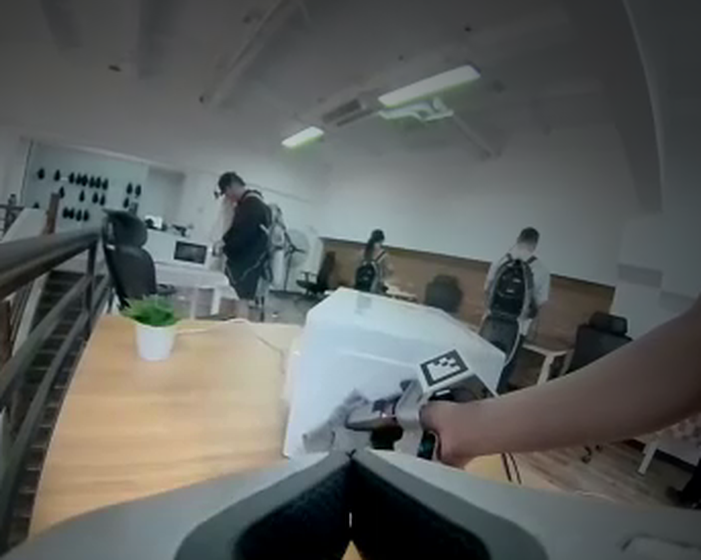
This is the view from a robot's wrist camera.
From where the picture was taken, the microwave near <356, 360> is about 1.5 ft away.
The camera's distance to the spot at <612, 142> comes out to 8.5 ft.
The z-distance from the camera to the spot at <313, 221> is 21.6 ft.
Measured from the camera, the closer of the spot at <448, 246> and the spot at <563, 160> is the spot at <563, 160>.
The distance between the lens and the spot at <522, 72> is 8.3 ft.
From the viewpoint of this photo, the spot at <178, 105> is 16.4 ft away.
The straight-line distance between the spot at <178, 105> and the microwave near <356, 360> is 21.5 ft.
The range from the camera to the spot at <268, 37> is 9.9 ft.
